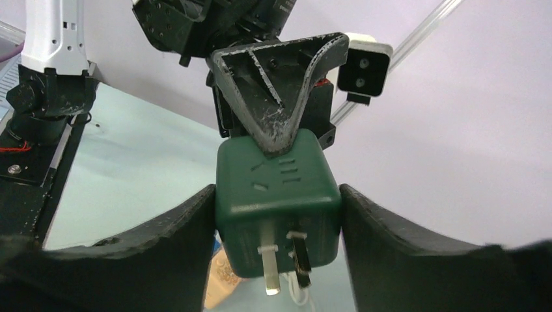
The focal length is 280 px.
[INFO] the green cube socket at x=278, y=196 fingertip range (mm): 31
